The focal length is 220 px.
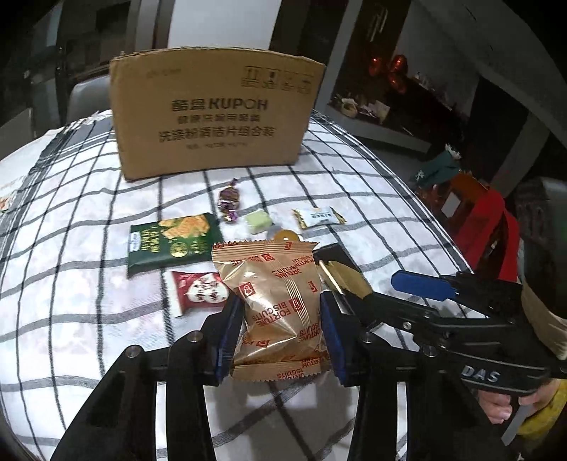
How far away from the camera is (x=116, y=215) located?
17.8 cm

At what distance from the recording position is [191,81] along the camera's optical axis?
154mm

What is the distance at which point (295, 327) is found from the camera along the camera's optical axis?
96 mm

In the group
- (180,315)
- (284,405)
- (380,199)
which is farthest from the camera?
(380,199)

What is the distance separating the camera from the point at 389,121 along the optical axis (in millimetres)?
2263

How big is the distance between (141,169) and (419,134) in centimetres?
358.8

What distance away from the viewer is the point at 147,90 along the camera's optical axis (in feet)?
0.459

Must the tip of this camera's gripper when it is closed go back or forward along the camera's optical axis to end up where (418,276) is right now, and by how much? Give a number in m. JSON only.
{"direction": "forward", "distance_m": 0.023}

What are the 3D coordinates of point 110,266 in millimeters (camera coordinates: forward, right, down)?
(145, -147, 22)

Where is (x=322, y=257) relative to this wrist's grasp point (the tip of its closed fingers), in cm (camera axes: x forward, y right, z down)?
(5.9, 3.7, -2.0)

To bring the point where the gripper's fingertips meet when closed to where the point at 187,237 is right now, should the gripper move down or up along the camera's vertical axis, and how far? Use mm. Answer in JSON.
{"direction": "up", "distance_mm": 38}

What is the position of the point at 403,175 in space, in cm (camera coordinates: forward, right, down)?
(216.2, 142.0, -76.3)

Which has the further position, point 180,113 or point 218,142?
point 218,142

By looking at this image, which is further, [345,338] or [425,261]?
[425,261]

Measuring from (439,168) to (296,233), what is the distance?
47.0cm

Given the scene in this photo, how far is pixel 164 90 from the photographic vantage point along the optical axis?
14.9 cm

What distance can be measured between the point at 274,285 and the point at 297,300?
0.014 metres

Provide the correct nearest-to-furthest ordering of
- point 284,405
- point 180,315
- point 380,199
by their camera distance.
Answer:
1. point 284,405
2. point 180,315
3. point 380,199

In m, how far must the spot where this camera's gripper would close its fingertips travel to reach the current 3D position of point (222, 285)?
0.042

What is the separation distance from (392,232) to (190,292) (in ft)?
0.787

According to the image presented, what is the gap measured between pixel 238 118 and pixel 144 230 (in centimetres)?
15.1

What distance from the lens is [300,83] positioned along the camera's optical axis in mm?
195

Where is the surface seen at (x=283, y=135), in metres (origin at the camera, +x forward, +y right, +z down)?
(0.248, 0.003, -0.131)

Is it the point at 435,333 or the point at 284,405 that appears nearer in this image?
the point at 435,333

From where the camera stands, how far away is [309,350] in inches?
4.10

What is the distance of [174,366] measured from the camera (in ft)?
0.192

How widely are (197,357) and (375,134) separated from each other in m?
2.740
